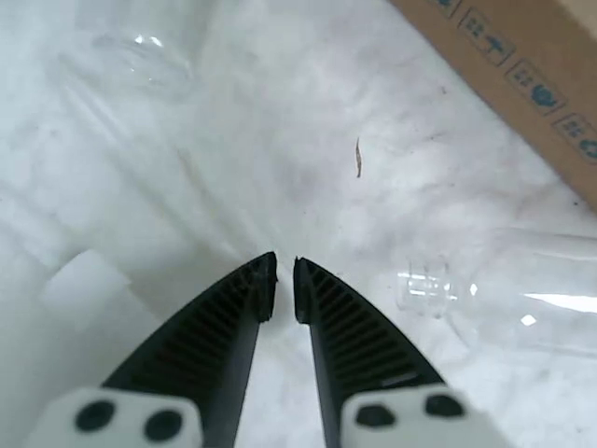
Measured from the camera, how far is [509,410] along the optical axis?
0.513ft

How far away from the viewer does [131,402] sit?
2.80 inches

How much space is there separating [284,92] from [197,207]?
2.23 inches

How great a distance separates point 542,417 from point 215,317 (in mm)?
131

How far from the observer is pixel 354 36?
0.562 ft

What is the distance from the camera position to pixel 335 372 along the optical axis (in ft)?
0.304

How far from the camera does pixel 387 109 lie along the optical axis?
16.8cm

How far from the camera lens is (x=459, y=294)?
16.0 cm

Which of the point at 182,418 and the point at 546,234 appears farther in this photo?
the point at 546,234

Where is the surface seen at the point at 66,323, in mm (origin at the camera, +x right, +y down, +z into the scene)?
(-88, 36, 154)

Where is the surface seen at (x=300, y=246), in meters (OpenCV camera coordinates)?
(-0.002, 0.009, 0.161)

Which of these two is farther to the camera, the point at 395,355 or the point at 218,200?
the point at 218,200

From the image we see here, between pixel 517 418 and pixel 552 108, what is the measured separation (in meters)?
0.111

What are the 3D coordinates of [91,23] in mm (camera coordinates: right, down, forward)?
(-86, -80, 168)

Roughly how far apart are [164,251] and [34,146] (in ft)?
0.212

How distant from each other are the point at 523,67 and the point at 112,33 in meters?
0.152

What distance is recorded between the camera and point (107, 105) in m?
0.163

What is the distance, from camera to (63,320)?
154 mm

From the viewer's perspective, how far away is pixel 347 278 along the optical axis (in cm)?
16.0

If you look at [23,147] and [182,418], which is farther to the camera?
[23,147]

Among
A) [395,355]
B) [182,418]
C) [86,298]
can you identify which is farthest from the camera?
[86,298]

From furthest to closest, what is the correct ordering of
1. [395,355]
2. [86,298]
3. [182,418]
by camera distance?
1. [86,298]
2. [395,355]
3. [182,418]

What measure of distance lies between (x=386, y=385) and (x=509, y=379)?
0.314ft
